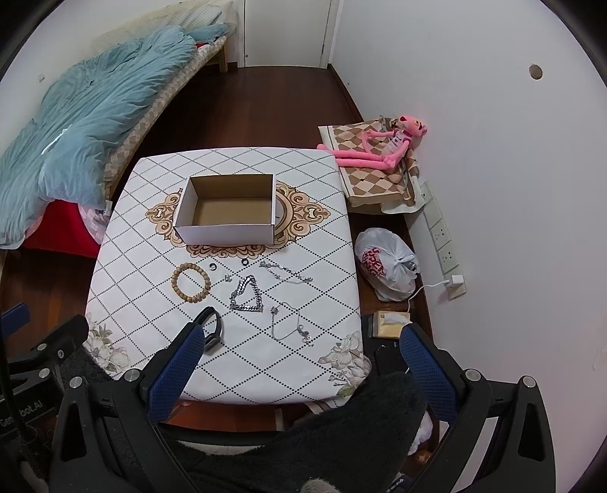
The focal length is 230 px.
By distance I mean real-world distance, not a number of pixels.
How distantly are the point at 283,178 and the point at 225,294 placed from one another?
0.972 ft

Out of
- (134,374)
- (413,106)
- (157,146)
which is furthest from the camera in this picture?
(157,146)

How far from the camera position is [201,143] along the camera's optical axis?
1.19 meters

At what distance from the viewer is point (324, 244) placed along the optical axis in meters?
0.46

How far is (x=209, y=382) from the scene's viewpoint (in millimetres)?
328

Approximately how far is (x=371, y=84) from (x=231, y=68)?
1.63 metres

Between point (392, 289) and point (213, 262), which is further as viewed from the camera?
point (392, 289)

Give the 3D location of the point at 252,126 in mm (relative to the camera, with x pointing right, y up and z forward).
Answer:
(-315, 824, 1287)

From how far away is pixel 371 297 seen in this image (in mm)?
879

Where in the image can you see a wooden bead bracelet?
(190, 283)

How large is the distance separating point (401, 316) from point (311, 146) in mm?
1022

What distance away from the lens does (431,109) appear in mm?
650

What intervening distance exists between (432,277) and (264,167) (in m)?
0.69

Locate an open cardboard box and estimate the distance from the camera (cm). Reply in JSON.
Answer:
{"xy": [227, 211], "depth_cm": 46.7}

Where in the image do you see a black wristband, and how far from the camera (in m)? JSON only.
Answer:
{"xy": [213, 330], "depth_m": 0.366}

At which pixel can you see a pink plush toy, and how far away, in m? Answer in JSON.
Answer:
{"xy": [383, 148], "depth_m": 0.860}

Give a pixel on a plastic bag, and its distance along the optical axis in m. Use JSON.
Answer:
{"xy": [386, 263], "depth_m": 0.756}

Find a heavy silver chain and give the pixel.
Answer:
(247, 294)

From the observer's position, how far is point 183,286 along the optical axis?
0.39m

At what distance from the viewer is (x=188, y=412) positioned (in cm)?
62.6

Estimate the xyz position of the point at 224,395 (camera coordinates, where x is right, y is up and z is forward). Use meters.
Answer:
(-0.127, -0.226, 0.322)

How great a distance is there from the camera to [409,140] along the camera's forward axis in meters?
0.77

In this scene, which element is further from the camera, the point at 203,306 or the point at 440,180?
the point at 440,180
